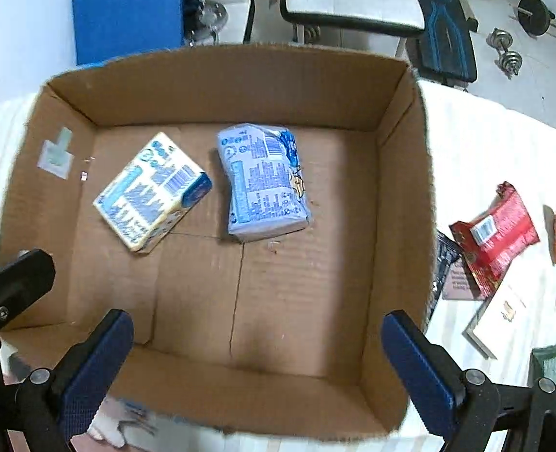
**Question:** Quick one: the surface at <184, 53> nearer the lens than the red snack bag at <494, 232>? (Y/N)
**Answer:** Y

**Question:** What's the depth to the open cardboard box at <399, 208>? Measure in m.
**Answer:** 0.209 m

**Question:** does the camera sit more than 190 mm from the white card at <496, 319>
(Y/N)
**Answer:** Y

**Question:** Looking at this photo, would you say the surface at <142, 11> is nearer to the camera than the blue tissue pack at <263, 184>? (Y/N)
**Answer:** N

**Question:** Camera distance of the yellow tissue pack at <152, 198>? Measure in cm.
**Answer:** 23.2 cm

